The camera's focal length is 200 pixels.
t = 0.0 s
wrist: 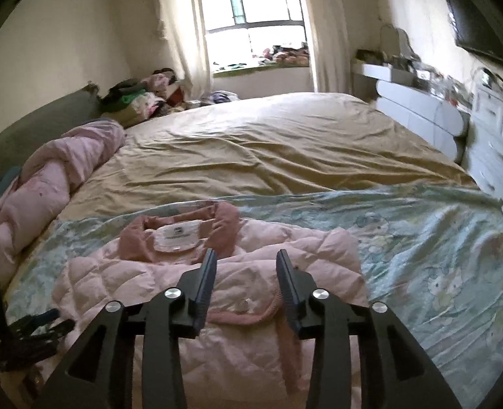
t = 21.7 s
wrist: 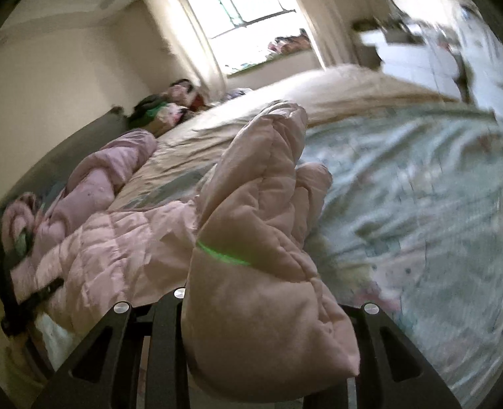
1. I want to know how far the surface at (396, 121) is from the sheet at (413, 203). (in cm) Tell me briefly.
roughly 25.2cm
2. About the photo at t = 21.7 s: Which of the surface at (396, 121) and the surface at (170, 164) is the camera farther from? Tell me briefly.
That's the surface at (170, 164).
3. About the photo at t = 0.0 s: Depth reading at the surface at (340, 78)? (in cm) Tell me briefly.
197.4cm, roughly.
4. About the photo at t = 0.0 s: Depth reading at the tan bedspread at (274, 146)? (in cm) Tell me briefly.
Its depth is about 59.7cm.
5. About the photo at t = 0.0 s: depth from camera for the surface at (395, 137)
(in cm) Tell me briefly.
Around 56.3cm.
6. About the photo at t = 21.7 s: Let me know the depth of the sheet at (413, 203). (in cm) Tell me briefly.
Looks like 20.1cm.
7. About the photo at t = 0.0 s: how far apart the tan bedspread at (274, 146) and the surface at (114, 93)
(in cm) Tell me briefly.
It's about 173.8cm.
